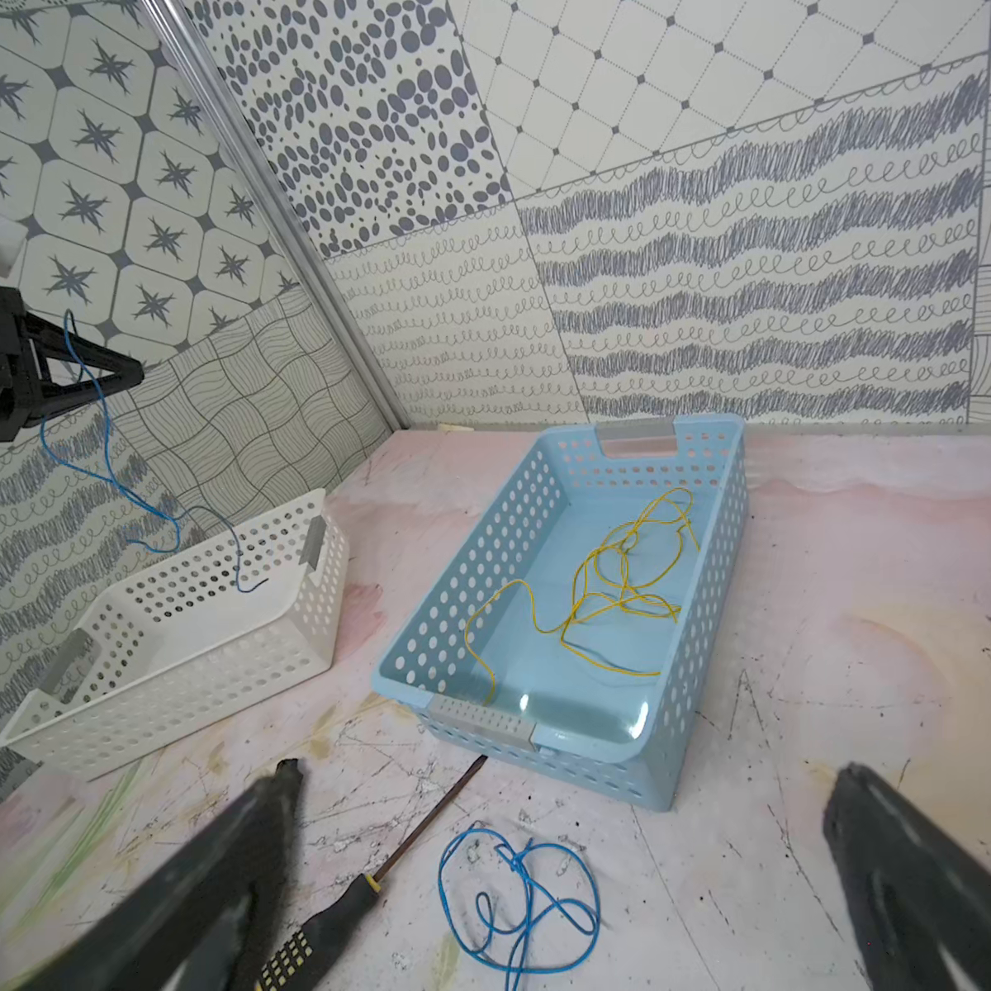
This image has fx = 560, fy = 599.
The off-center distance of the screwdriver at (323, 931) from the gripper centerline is 13.9 cm to the left.
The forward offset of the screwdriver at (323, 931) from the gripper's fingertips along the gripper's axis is 12.0 cm.
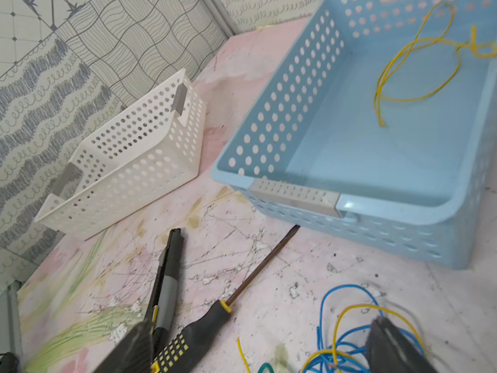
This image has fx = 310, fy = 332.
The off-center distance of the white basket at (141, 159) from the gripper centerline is 16.7 cm to the left.
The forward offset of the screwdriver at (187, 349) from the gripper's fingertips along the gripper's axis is 10.4 cm.
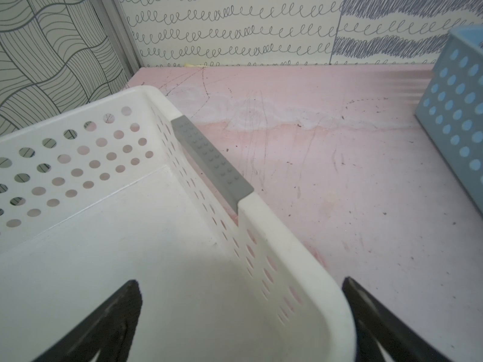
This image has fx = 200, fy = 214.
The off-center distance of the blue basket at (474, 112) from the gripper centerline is 19.6 cm to the right.
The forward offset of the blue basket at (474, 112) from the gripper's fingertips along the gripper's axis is 11.2 cm.
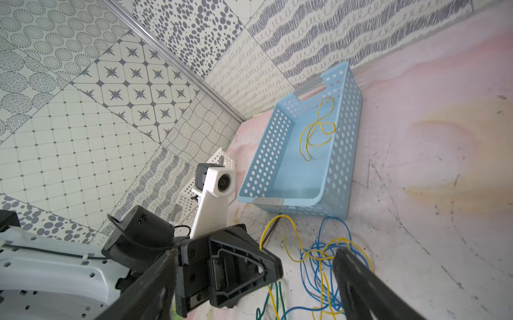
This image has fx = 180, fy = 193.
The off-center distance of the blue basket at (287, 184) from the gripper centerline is 7.5 cm to the right.
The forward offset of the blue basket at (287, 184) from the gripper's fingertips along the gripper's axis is 28.3 cm.
